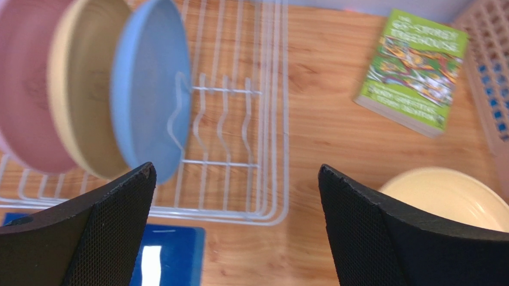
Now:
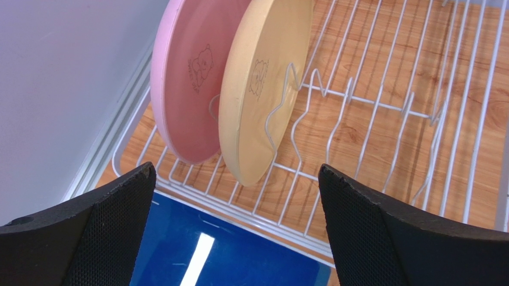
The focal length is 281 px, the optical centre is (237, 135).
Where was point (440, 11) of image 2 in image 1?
[250, 10]
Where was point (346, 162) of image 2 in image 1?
[201, 142]
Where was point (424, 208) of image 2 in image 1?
[264, 161]
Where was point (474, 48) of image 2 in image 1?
[277, 36]
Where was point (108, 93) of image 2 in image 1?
out of view
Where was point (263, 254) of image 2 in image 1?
[147, 238]
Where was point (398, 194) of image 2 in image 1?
[245, 156]
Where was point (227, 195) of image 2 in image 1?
hidden
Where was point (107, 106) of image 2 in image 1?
out of view
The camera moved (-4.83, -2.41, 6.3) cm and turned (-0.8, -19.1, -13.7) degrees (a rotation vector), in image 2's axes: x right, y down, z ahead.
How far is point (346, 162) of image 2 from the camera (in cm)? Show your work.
Match in image 1: (201, 142)
Lens distortion: small
Corrected for the turn = (201, 142) rotated by (0.8, 19.1, 13.7) degrees = (295, 141)
Parallax in x = 295 - 346 = -51 px
Pixels from centre = 295 - 237 = 58 px
Depth = (focal length * move right - pixels from centre * move ahead) / parallax = (281 * (-4.83) - 58 * 6.3) / (-51) = (-1357.23 - 365.4) / (-51) = -1722.63 / (-51) = 33.8 cm
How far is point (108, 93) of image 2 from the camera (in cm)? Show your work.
Match in image 1: out of view, so can't triangulate
Depth ≈ 44.5 cm
